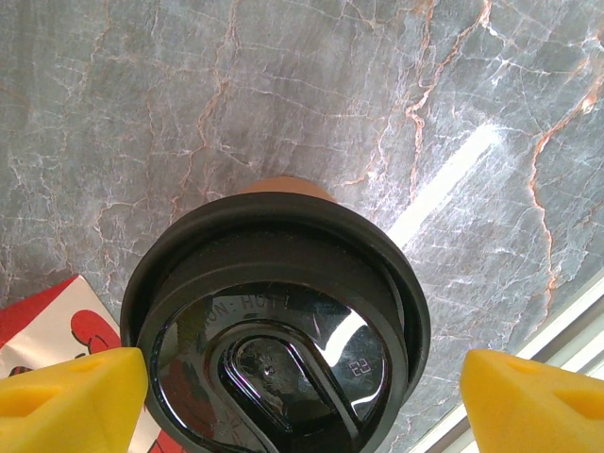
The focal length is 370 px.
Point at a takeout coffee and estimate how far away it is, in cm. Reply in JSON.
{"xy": [275, 316], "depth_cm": 9.1}
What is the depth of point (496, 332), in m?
0.22
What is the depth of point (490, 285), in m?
0.21
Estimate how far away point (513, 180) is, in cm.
18.6
